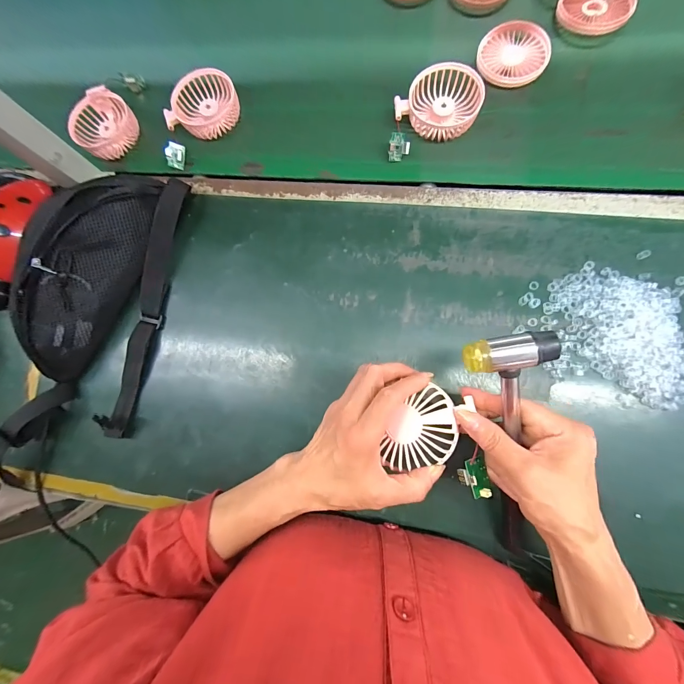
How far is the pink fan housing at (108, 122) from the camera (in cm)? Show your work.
Edges: (76, 103), (132, 148)
Real size ≈ 10.5 cm
Size in pixels = √((132 − 76)² + (148 − 103)²) = 72 px
Focal length ≈ 300 px
Distance = focal length × real size / size in pixels = 300 × 10.5 / 72 = 43.8 cm
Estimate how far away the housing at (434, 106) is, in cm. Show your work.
Edges: (393, 100), (484, 100)
Real size ≈ 11.6 cm
Size in pixels = 484 − 393 = 91 px
Distance = focal length × real size / size in pixels = 300 × 11.6 / 91 = 38.2 cm
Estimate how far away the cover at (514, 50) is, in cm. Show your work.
Edges: (476, 54), (551, 54)
Real size ≈ 9.9 cm
Size in pixels = 551 − 476 = 75 px
Distance = focal length × real size / size in pixels = 300 × 9.9 / 75 = 39.6 cm
